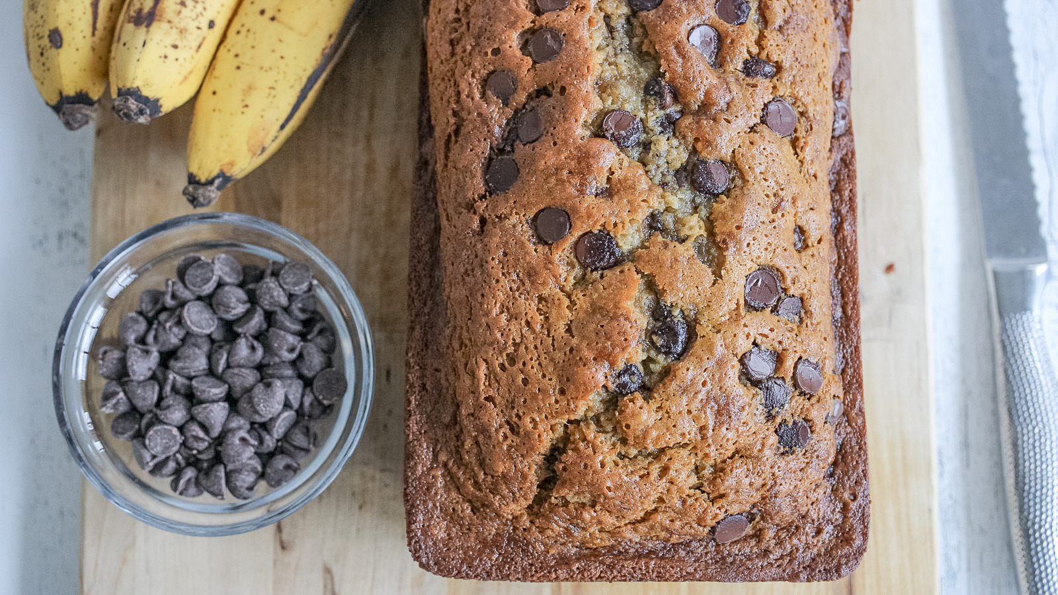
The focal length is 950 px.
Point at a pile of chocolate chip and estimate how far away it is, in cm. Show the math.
Position in the image: (223, 376)
Edge pixels: (153, 475), (301, 264)
Size in the image = sqrt((301 - 153)^2 + (475 - 264)^2) = 258 px
Real size ≈ 6.9 cm
Depth = focal length * real size / size in the image = 950 * 6.9 / 258 = 25.4 cm
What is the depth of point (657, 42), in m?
0.225
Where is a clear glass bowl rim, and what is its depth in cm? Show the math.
Position in the image: (354, 415)
Edge pixels: (77, 463), (357, 297)
Size in the image = sqrt((357 - 77)^2 + (463 - 297)^2) = 326 px
Real size ≈ 8.9 cm
Depth = focal length * real size / size in the image = 950 * 8.9 / 326 = 25.9 cm
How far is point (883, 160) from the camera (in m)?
0.284
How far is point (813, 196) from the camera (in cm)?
23.7
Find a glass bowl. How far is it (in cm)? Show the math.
Position in the image: (103, 330)
Edge pixels: (144, 521), (262, 219)
Size in the image = sqrt((262 - 144)^2 + (521 - 219)^2) = 324 px
Real size ≈ 9.0 cm
Depth = focal length * real size / size in the image = 950 * 9.0 / 324 = 26.4 cm
